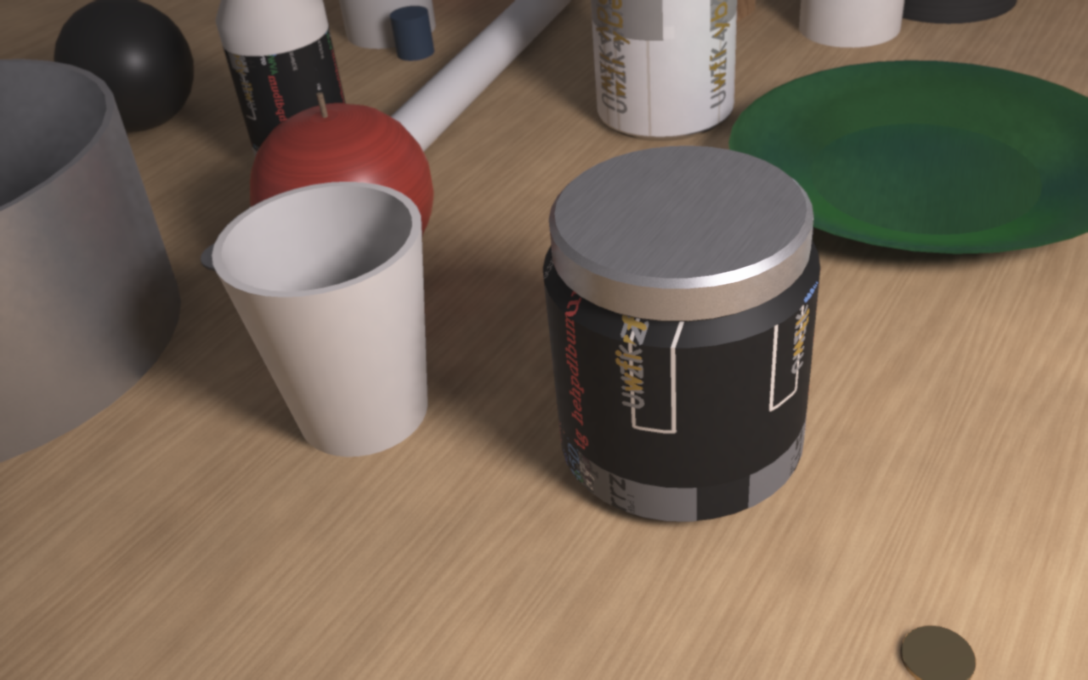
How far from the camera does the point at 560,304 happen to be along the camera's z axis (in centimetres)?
30.9

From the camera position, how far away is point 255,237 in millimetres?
368

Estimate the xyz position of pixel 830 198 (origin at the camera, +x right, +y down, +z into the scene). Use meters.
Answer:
(0.133, -0.066, 0.481)

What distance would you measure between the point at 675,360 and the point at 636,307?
19 millimetres

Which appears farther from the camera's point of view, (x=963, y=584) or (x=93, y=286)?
(x=93, y=286)

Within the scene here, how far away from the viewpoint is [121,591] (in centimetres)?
34.0

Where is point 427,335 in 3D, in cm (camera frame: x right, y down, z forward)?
(-4.8, -0.2, 43.3)

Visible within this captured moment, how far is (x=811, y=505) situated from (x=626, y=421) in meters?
0.076

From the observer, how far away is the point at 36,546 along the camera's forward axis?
35.9cm

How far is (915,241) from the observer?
43.0cm

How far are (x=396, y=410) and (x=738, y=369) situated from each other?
5.23 inches

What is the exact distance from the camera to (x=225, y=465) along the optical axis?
1.254 feet

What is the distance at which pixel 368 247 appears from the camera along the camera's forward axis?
1.263ft

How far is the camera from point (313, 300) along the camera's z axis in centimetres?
32.3

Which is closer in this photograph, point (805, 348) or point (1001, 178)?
point (805, 348)

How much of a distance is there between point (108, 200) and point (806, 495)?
27.8 cm

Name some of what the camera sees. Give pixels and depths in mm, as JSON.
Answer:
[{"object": "cup", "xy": [339, 331], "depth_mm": 334}, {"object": "plate", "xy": [929, 154], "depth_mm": 504}]

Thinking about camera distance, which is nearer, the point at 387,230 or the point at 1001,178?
the point at 387,230
